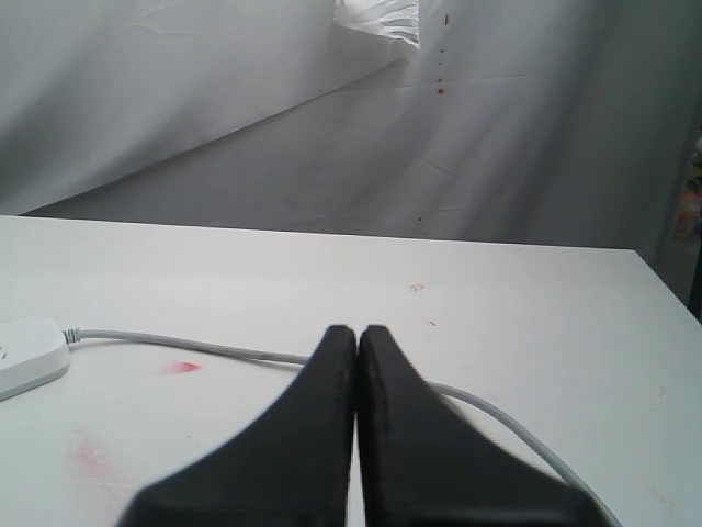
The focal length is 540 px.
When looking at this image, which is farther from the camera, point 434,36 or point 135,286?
point 434,36

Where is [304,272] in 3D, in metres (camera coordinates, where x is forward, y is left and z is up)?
(0.593, 0.050, -0.038)

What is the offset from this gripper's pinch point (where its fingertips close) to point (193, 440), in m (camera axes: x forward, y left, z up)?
(0.258, 0.110, -0.107)

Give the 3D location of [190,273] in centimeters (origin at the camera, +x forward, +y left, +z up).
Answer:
(58.4, 17.2, -3.8)

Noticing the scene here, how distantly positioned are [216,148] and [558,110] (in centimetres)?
60.7

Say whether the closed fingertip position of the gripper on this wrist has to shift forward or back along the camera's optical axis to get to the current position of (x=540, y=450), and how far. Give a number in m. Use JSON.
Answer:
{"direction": "forward", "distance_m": 0.257}

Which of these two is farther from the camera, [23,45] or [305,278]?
[23,45]

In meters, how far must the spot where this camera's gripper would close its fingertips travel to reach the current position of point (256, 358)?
0.356

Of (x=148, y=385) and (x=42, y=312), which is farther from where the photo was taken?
(x=42, y=312)

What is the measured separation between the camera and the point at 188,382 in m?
0.431

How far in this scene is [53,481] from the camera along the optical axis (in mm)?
345

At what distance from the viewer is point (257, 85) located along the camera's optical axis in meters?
0.911

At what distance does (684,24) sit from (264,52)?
27.08 inches

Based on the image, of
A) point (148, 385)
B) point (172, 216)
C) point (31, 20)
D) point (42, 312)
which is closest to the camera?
point (148, 385)

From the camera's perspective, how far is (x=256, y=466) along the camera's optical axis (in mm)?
62

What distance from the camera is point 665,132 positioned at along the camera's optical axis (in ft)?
3.200

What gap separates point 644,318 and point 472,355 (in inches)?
7.49

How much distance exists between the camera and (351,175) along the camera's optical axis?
993 millimetres

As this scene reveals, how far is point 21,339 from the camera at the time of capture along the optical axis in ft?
1.508

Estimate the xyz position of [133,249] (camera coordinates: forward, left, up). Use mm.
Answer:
(629, 250, -13)

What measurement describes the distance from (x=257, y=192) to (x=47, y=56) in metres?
0.401

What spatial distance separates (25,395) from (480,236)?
0.833 meters

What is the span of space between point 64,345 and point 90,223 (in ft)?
0.904

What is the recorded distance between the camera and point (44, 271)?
579 millimetres

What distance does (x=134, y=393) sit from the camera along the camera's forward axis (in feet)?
1.376

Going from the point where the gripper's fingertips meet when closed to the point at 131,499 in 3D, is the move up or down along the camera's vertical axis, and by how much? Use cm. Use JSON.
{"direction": "down", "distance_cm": 12.6}

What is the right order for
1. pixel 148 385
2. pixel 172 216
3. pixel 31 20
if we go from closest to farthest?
pixel 148 385 → pixel 31 20 → pixel 172 216
